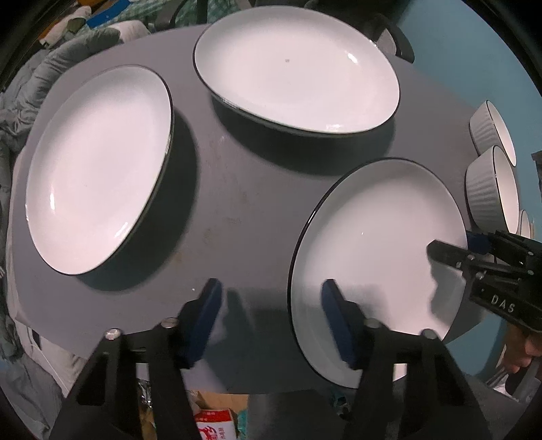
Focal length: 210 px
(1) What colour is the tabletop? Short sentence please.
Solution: The tabletop is grey.
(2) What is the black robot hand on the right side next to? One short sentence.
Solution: It is next to the rim of a white oval dish on the table.
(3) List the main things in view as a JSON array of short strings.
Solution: ["grey table", "white oval dish", "white oval dish", "white oval dish", "white cups", "black robot hand", "black gripper fingers"]
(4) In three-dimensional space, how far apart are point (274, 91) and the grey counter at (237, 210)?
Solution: Approx. 11.5 centimeters.
